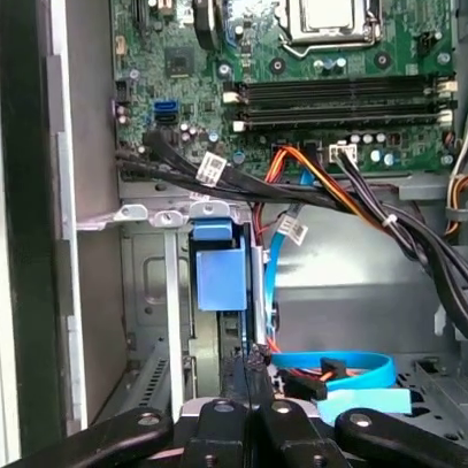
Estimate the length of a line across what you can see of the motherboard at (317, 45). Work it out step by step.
Physical span ≈ 24.6 cm
Edges: (113, 45), (453, 45)
Span in pixels = 453 - 113 = 340 px
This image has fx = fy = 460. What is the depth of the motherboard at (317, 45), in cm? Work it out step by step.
Depth = focal length · physical span / span in pixels = 460 · 24.6 / 340 = 33.3 cm
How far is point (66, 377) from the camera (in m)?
0.188
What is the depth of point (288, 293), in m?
0.352
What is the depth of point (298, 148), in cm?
32.3
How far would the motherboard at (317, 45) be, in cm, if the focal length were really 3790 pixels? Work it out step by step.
Depth = focal length · physical span / span in pixels = 3790 · 24.6 / 340 = 274.2 cm
